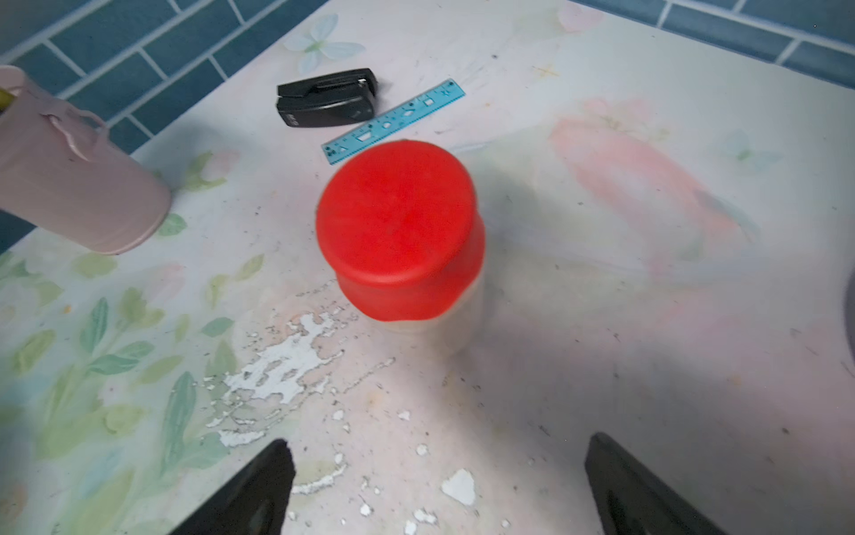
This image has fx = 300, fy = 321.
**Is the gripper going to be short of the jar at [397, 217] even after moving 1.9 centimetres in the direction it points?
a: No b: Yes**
b

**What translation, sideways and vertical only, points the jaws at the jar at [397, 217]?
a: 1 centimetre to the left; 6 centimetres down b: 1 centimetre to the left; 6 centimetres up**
b

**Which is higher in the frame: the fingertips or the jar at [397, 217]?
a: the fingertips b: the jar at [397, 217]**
b

